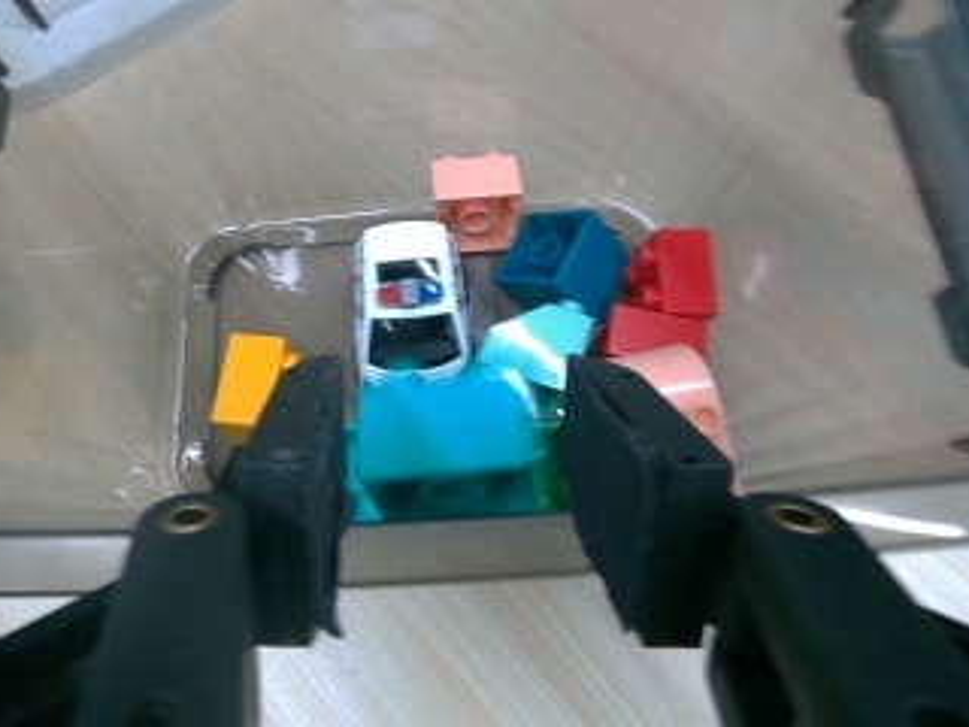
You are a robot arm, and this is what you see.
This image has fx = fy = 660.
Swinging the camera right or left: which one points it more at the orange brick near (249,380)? left
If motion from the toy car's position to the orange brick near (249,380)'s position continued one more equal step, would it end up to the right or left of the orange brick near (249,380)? left
